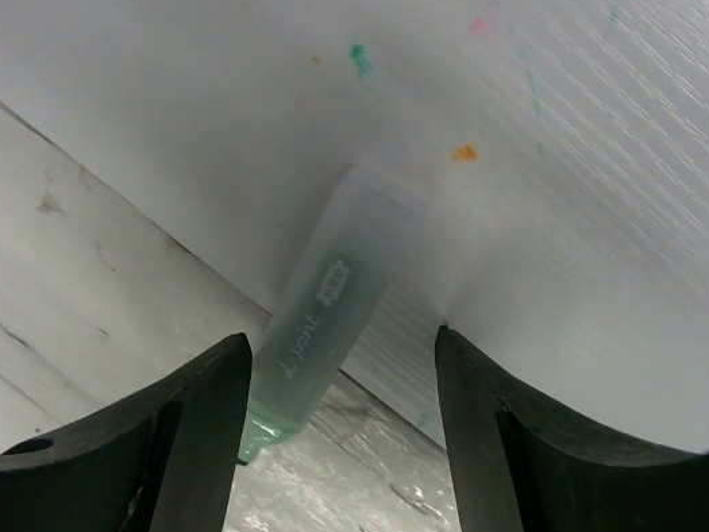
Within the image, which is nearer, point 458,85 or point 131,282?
point 458,85

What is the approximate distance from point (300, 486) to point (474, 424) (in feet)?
0.340

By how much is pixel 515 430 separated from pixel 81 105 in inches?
5.60

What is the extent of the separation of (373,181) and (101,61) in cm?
8.1

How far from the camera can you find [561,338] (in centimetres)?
14.1

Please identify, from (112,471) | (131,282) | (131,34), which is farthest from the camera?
(131,282)

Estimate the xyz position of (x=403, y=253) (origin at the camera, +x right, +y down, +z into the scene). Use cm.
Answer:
(1.3, -0.3, 14.3)

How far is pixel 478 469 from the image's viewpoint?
0.318ft

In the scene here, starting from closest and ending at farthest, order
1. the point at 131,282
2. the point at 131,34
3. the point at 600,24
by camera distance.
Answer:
1. the point at 600,24
2. the point at 131,34
3. the point at 131,282

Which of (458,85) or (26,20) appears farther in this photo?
(26,20)

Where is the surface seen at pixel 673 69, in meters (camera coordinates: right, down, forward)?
(0.068, -0.042, 0.113)

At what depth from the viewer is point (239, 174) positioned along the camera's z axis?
5.79 inches

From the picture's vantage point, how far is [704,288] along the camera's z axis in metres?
0.127

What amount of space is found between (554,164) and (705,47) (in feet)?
0.122

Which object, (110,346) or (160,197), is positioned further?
(110,346)

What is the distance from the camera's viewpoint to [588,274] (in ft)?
0.437

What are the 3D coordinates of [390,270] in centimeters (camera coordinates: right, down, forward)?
(1.0, 0.1, 14.6)

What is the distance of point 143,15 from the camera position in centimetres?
13.8

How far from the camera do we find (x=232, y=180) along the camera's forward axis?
14.8 centimetres

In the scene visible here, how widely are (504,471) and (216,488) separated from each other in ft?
0.211

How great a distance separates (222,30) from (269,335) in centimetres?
8.4

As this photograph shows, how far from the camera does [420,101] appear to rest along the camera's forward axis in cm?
12.8

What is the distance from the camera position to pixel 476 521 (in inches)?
3.95
